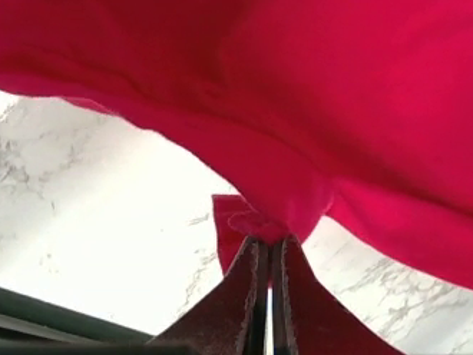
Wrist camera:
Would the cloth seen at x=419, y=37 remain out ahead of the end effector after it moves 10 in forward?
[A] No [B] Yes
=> A
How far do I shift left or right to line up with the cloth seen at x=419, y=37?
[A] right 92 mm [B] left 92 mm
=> A
